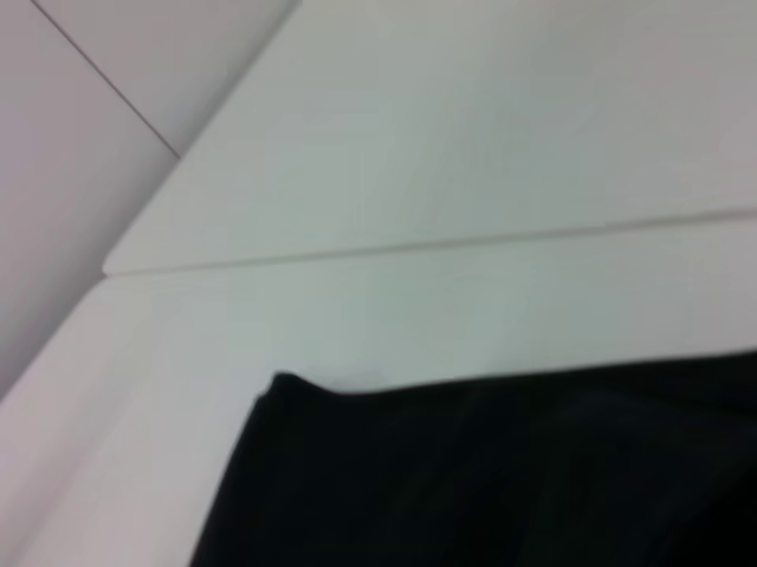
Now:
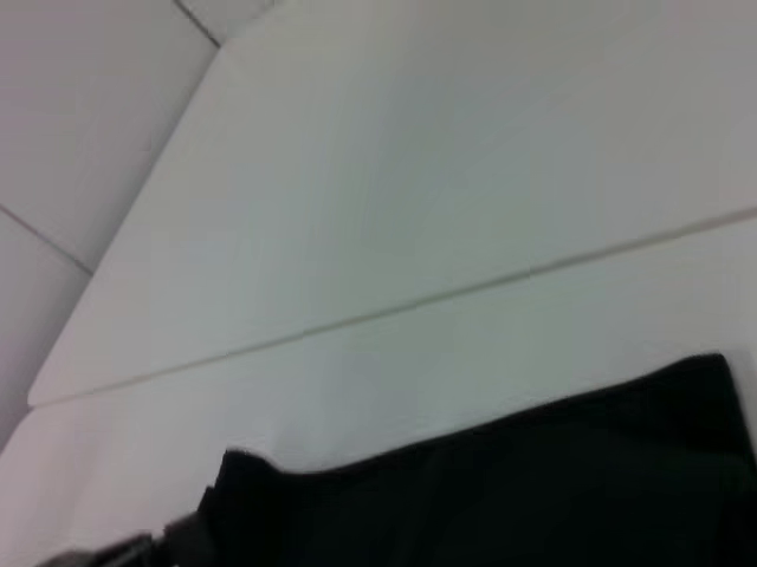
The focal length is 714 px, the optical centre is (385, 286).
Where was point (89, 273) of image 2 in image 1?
[177, 156]
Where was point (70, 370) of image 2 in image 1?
[150, 248]
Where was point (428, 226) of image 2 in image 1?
[556, 161]
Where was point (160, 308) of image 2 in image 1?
[249, 203]
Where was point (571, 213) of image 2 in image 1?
[729, 168]
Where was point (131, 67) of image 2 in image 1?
out of view
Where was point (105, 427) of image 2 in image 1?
[182, 307]
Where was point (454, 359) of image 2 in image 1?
[571, 298]
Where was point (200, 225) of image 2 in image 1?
[300, 127]
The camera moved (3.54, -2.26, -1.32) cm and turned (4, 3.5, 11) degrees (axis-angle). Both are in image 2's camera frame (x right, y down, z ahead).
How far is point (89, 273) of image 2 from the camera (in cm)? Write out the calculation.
In image 1: (177, 156)
Lens distortion: small
Corrected for the turn = (177, 156) rotated by (-4, -3.5, -11) degrees = (114, 251)
Shift in x = 114 - 89 = 25 px
Pixels from centre = 114 - 385 = -271 px
Depth = (focal length * move right - pixels from centre * move ahead) / shift = (714 * 3.54 - (-271) * (-1.32)) / 25 = (2527.56 - 357.72) / 25 = 2169.84 / 25 = 86.8 cm
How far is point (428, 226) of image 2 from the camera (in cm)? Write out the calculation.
In image 1: (556, 161)
Lens distortion: small
Corrected for the turn = (556, 161) rotated by (-4, -3.5, -11) degrees = (488, 187)
Shift in x = 488 - 428 = 60 px
Pixels from centre = 488 - 385 = 103 px
Depth = (focal length * move right - pixels from centre * move ahead) / shift = (714 * 3.54 - 103 * (-1.32)) / 60 = (2527.56 - (-135.96)) / 60 = 2663.52 / 60 = 44.4 cm
